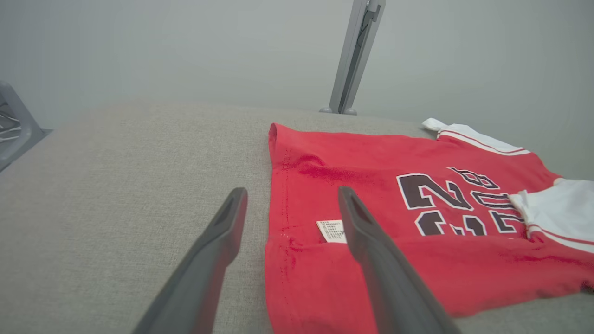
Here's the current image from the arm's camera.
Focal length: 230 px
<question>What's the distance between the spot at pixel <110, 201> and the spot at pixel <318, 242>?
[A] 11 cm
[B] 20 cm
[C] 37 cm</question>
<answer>B</answer>
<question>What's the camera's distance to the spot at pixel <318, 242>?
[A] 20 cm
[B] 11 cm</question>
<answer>A</answer>
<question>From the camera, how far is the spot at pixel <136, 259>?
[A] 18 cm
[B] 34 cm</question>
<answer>A</answer>
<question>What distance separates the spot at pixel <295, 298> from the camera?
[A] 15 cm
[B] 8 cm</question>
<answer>A</answer>
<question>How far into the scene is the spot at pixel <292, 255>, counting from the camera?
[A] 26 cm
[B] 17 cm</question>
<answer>B</answer>
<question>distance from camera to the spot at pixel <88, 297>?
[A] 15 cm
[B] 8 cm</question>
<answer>A</answer>
